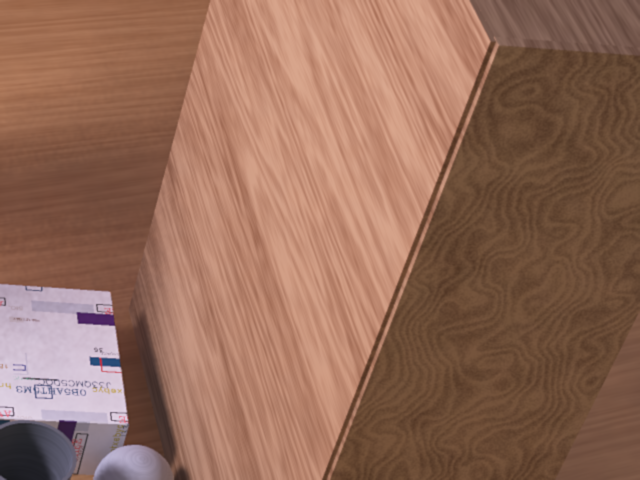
(1) What's the distance from my viewpoint to the spot at pixel (x=610, y=12), in metres? Roughly is fine. Just the number.
Solution: 1.1
(2) Where along the depth axis is the spot at pixel (x=79, y=14), counting from the camera, in metres? Roughly is fine. Just the number.
Solution: 2.1
(3) Pick the nearer of the spot at pixel (x=291, y=186) and the spot at pixel (x=96, y=427).
Solution: spot at pixel (x=291, y=186)
